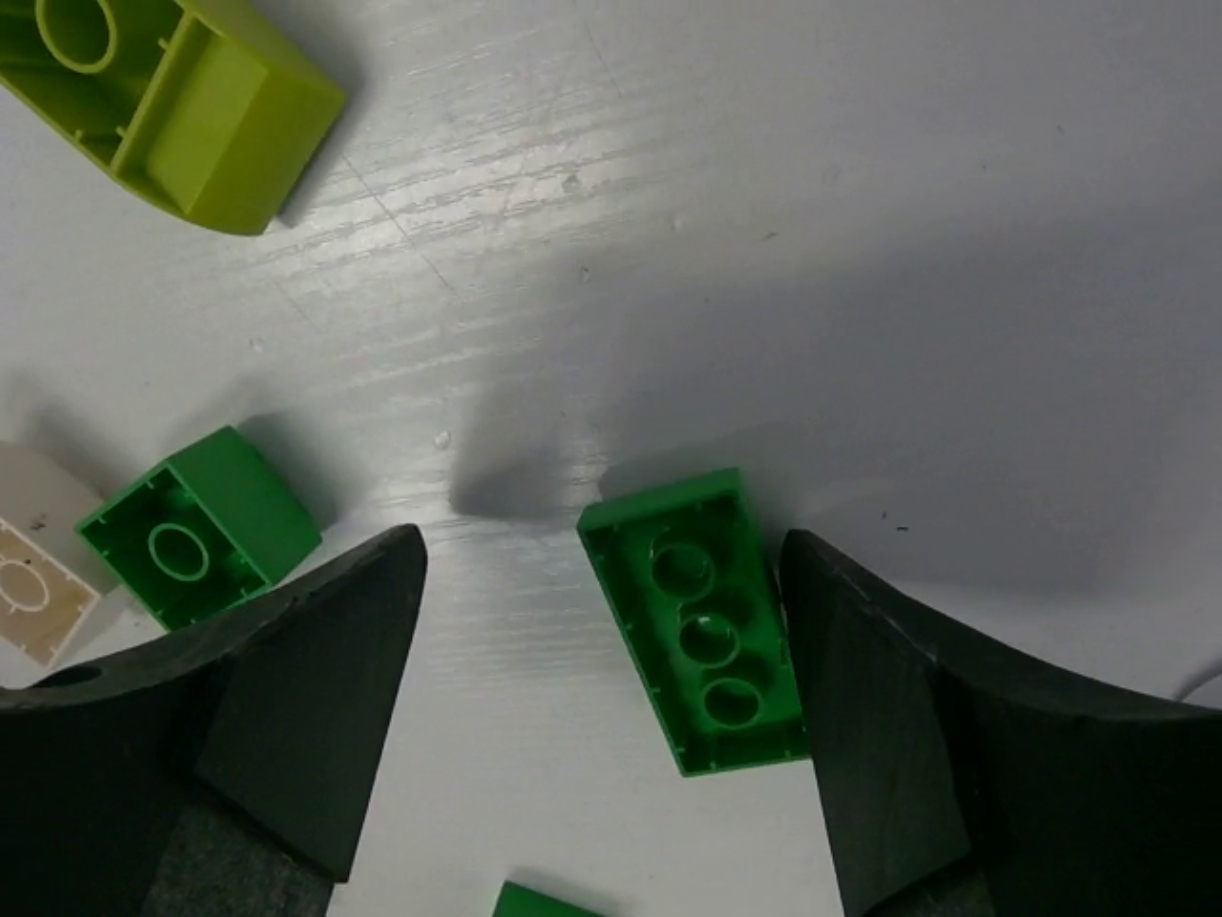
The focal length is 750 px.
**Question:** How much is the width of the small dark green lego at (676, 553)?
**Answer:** 3.0 centimeters

